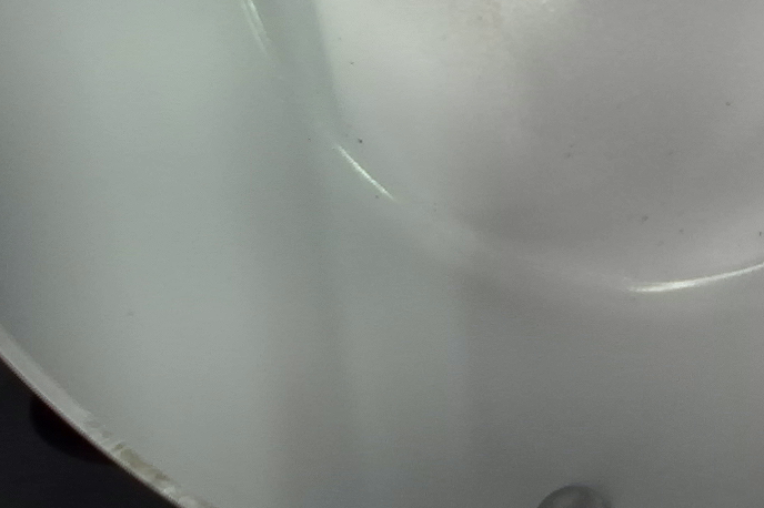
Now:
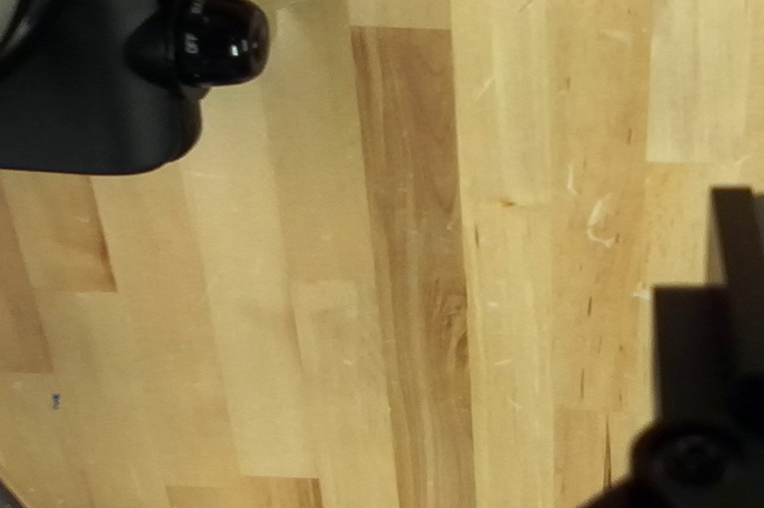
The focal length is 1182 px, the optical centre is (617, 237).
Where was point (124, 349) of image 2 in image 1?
hidden
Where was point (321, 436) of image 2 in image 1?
out of view
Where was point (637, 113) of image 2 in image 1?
out of view
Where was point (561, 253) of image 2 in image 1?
out of view
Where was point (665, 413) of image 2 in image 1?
on the gripper
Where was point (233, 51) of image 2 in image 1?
out of view
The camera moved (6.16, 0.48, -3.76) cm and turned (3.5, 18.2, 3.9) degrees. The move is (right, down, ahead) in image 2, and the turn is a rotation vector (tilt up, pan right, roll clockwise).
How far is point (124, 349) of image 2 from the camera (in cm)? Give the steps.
Match in image 1: hidden, so can't triangulate
Depth ≈ 49.3 cm
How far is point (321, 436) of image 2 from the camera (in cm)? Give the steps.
Match in image 1: out of view, so can't triangulate
Depth ≈ 51.5 cm
